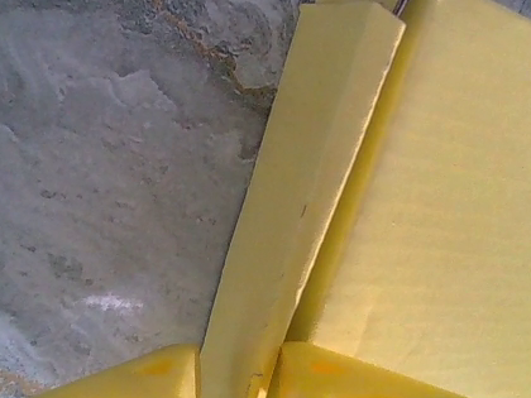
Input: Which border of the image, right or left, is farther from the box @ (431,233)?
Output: Left.
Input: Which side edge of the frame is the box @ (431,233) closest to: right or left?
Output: Right.
